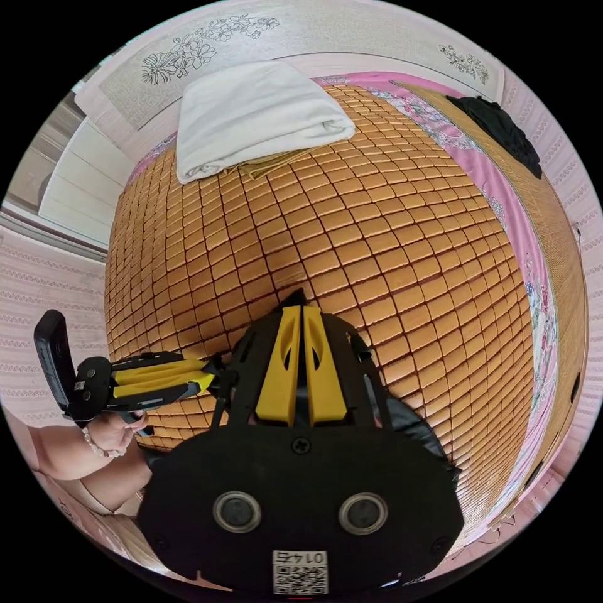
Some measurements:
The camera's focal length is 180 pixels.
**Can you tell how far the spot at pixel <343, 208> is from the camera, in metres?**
0.181m.

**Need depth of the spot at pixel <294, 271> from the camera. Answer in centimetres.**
18.0cm.

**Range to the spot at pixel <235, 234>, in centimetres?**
19.6cm.

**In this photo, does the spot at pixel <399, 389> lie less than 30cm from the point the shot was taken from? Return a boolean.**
True

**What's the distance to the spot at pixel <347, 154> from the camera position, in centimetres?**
19.1cm.

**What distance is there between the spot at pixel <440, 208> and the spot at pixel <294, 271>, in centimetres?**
21.0cm.

